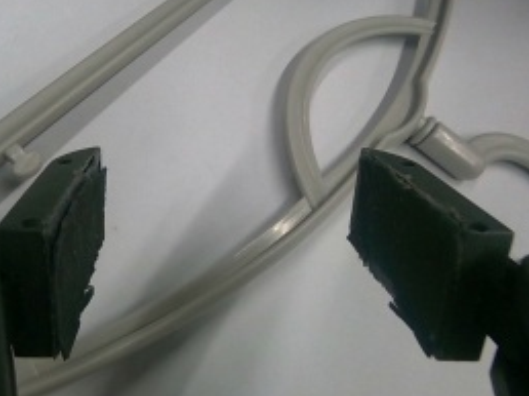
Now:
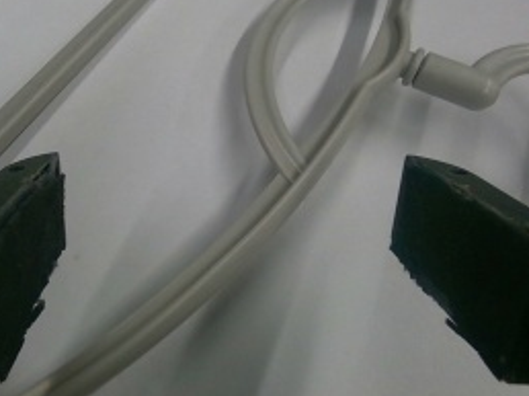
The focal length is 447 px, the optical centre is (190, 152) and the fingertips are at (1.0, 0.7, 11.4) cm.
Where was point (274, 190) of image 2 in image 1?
[299, 210]
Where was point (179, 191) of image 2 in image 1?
[212, 194]
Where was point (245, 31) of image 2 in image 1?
[291, 59]
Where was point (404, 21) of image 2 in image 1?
[424, 89]
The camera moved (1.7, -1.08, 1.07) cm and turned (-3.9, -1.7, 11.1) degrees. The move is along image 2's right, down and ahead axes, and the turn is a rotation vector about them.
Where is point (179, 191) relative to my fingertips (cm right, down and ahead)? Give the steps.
In image 1: (212, 194)
Lens distortion: small
With the camera's turn undone = (212, 194) rotated by (3.9, 1.7, -11.1) degrees = (230, 157)
Shift in x = 230 - 179 = 51 px
Pixels from centre = 230 - 190 = 40 px
Depth = (focal length · move right - pixels from centre · move ahead) / shift = (447 · 1.7 - 40 · 1.07) / 51 = (759.9 - 42.8) / 51 = 717.1 / 51 = 14.1 cm
Right of the camera = (x - centre x) · depth / focal length = (179 - 190) · 14.1 / 447 = -0.3 cm
Down from the camera = (y - centre y) · depth / focal length = (191 - 152) · 14.1 / 447 = 1.2 cm
From the fingertips = (right, down, depth) - fingertips = (-0.3, 1.2, 14.1) - (1.0, 0.7, 11.4) = (-1.3, 0.5, 2.7) cm
Is that point where the fingertips would close? no
